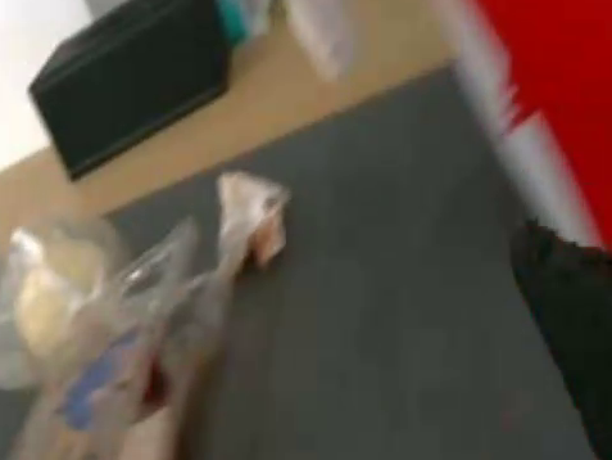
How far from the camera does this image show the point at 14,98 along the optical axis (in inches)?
32.51

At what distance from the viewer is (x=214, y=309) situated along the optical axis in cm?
39.0

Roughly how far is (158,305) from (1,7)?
546 mm

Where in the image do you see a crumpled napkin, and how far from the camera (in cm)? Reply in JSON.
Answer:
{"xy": [250, 211], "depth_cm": 40.0}

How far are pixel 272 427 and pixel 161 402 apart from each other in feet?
0.210

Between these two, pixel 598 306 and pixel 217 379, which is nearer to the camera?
pixel 598 306

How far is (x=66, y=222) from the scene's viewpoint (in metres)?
0.418

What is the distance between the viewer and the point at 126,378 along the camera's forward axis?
32.2cm

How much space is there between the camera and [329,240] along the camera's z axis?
397 mm

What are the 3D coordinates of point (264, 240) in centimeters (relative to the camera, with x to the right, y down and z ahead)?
(-2.8, 0.6, 40.3)

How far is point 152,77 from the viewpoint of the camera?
636 mm

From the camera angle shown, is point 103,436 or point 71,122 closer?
point 103,436

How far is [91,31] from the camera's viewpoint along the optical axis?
27.30 inches

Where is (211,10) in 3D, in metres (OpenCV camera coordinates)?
(-0.101, -0.171, 0.650)

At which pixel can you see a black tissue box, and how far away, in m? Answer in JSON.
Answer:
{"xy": [130, 76], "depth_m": 0.634}

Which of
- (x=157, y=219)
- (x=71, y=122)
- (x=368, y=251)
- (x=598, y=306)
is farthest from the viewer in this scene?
(x=71, y=122)

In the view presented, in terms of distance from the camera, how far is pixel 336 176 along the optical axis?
44.6 centimetres

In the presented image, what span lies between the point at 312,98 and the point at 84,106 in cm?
25.5

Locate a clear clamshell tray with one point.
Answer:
(93,442)
